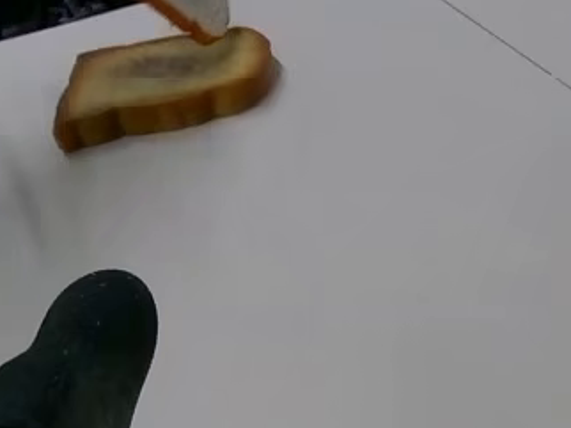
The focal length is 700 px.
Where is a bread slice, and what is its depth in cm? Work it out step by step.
Location: (172, 82)
Edges: (59, 105), (273, 61)
Span in the image = sqrt((273 - 59)^2 + (105 - 61)^2) = 218 px
Physical span: about 13.8 cm
Distance from the camera = focal length * physical span / span in the image = 700 * 13.8 / 218 = 44.3 cm
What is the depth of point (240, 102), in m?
0.44
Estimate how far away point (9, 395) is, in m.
0.07
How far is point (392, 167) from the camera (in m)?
0.37
